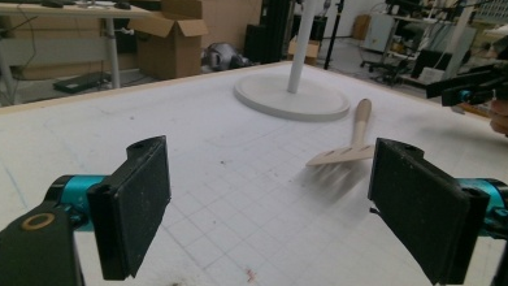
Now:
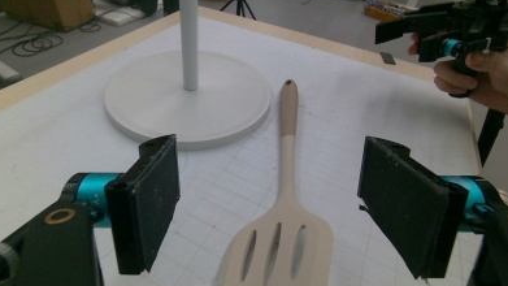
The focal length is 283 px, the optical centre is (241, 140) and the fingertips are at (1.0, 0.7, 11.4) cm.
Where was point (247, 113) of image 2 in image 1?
[331, 108]
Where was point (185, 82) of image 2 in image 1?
[288, 87]
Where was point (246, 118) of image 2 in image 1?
[329, 110]
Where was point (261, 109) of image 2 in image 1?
[342, 108]
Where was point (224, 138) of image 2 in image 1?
[313, 115]
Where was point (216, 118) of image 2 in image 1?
[308, 106]
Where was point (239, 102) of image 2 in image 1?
[326, 102]
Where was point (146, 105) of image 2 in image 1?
[261, 93]
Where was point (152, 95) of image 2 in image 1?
[265, 90]
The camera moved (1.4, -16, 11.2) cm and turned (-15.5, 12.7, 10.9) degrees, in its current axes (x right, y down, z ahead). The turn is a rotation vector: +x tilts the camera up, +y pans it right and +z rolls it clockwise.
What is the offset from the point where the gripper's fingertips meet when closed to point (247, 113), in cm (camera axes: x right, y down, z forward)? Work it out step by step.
Same point in image 1: (331, 108)
Lens distortion: small
With the camera's turn undone = (331, 108) rotated by (15.5, -12.7, -10.9) degrees = (254, 18)
Parallax in y = 18 - 113 = -95 px
Pixels from centre = 18 - 140 = -122 px
Depth = (focal length · move down - pixels from centre · move ahead) / parallax = (283 · (-16) - (-122) · 11.2) / (-95) = (-4528 - (-1366.4)) / (-95) = -3161.6 / (-95) = 33.3 cm
Right of the camera = (x - centre x) · depth / focal length = (247 - 241) · 33.3 / 283 = 0.7 cm
Down from the camera = (y - centre y) · depth / focal length = (113 - 140) · 33.3 / 283 = -3.2 cm
From the fingertips = (right, down, depth) - fingertips = (0.7, -3.2, 33.3) - (1.0, 0.7, 11.4) = (-0.3, -3.9, 21.9) cm
Is that point where the fingertips would close? no
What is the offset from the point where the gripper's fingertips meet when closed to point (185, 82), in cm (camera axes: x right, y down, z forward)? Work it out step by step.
Same point in image 1: (288, 87)
Lens distortion: small
With the camera's turn undone = (288, 87) rotated by (15.5, -12.7, -10.9) degrees = (207, 0)
Parallax in y = 0 - 82 = -82 px
Pixels from centre = 0 - 140 = -140 px
Depth = (focal length · move down - pixels from centre · move ahead) / parallax = (283 · (-16) - (-140) · 11.2) / (-82) = (-4528 - (-1568)) / (-82) = -2960 / (-82) = 36.1 cm
Right of the camera ≈ -7.3 cm
Down from the camera ≈ -7.4 cm
From the fingertips = (right, down, depth) - fingertips = (-7.3, -7.4, 36.1) - (1.0, 0.7, 11.4) = (-8.3, -8.1, 24.7) cm
Is that point where the fingertips would close? no
